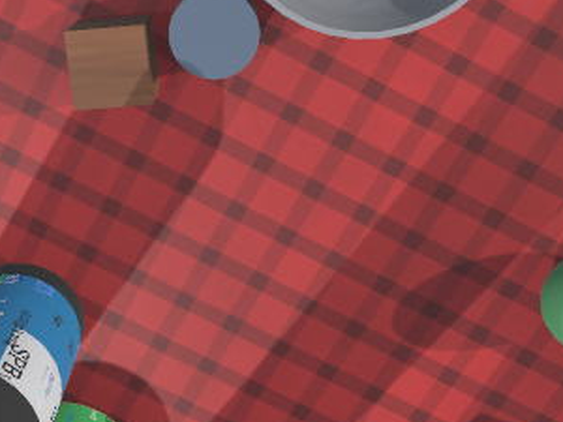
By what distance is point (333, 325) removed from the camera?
18.90 inches

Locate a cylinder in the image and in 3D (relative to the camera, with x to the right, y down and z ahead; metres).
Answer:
[214, 30], at (-0.030, -0.080, 0.388)

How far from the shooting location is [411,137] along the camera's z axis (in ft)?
1.466

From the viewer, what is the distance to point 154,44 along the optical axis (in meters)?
0.424

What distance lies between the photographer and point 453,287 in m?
0.476

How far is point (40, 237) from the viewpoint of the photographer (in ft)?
1.494

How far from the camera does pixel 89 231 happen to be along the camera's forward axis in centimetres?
45.5

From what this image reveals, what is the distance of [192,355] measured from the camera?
48.3 cm

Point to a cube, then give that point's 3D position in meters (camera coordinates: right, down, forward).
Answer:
(111,62), at (-0.077, -0.067, 0.390)
